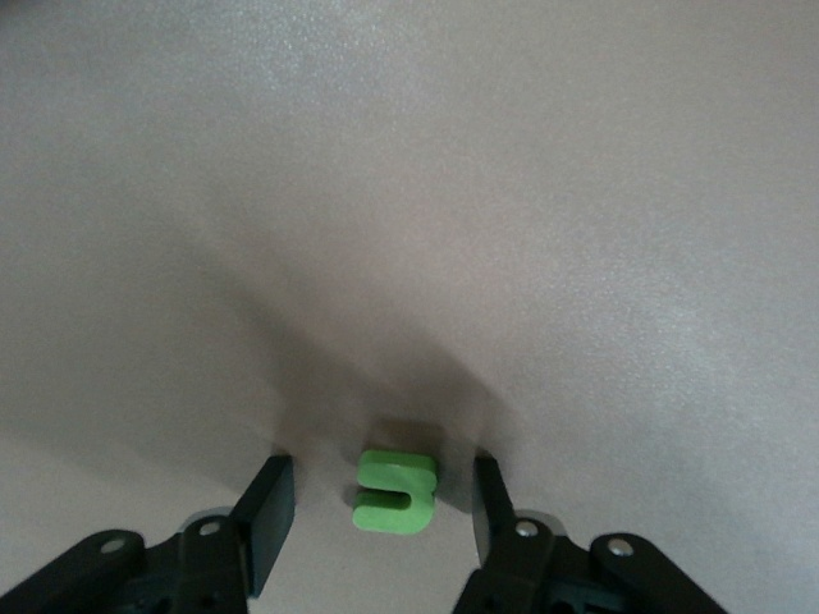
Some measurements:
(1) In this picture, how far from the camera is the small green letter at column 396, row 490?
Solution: about 14.6 cm
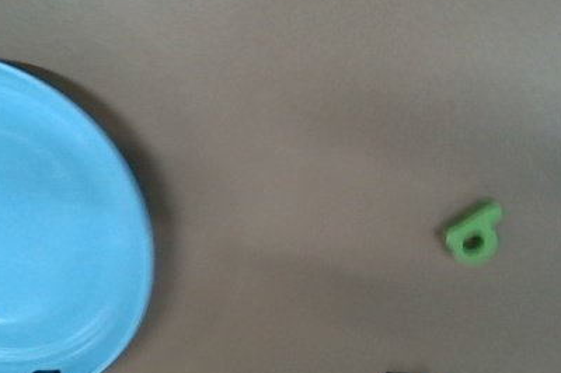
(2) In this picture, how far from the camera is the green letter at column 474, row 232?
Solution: about 28.5 cm
